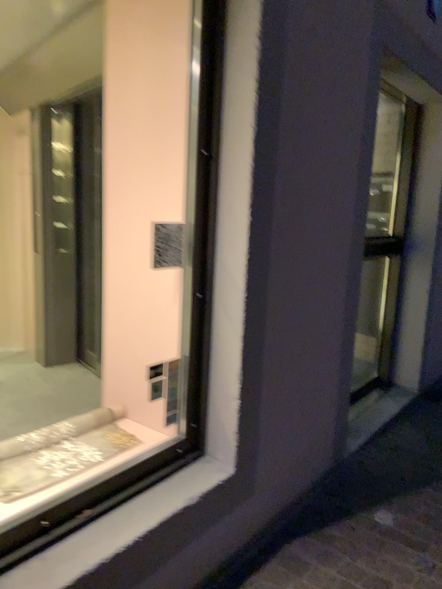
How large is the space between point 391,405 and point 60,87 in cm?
369

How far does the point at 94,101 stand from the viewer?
4414mm

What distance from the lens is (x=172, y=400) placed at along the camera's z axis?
1871 mm

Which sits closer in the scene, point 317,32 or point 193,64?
point 193,64

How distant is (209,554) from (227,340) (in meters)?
0.72

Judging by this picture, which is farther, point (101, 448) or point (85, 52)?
point (85, 52)

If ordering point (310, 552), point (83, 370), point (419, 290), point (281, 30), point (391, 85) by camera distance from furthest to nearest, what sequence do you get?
1. point (83, 370)
2. point (419, 290)
3. point (391, 85)
4. point (310, 552)
5. point (281, 30)

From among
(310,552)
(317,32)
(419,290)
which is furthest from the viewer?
(419,290)

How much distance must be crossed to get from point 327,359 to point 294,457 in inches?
17.8

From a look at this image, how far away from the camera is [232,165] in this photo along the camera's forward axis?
1.62 meters

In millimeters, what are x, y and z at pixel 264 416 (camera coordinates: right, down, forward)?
(168, 483, 1843)

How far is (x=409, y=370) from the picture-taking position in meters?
3.63

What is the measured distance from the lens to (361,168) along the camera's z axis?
2.24m

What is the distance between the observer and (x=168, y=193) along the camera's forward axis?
1.77 metres

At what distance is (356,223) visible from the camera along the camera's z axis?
7.50 ft

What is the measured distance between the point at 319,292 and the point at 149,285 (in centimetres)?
72

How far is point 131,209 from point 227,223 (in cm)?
41

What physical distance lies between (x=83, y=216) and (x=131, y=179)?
2.71 metres

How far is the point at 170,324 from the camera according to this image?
184 cm

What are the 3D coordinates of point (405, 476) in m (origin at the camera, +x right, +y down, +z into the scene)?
(0.94, 0.95, 2.48)

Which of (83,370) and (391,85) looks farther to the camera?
(83,370)

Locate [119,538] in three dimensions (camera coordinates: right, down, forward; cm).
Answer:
(-27, 68, 133)

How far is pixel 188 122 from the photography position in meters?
1.67
